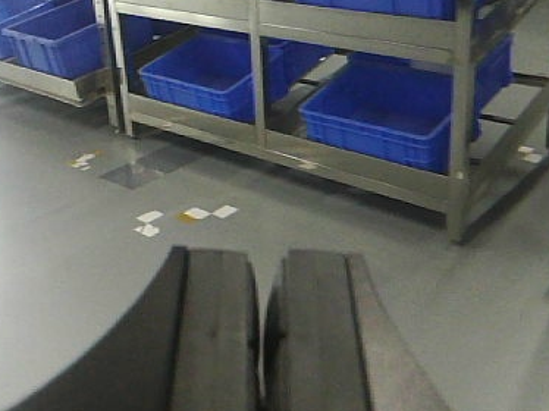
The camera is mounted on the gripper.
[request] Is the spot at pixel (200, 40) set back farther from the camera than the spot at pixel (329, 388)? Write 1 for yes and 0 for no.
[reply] 1
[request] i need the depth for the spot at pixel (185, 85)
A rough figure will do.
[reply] 7 ft.
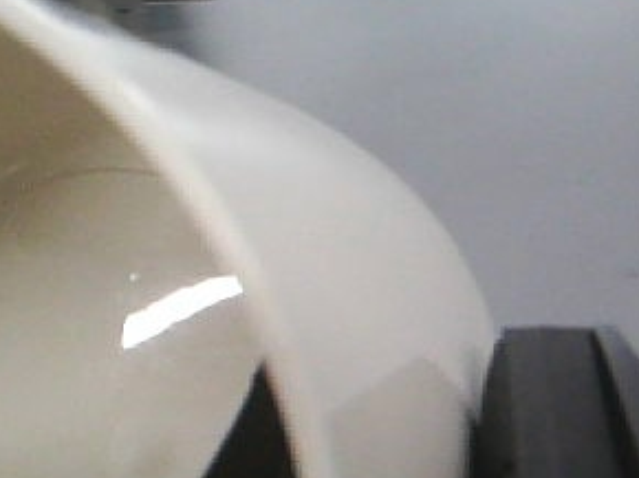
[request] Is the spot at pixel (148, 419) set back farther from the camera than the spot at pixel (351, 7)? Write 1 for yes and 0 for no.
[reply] 0
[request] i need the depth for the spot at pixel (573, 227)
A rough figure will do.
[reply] 5 ft.
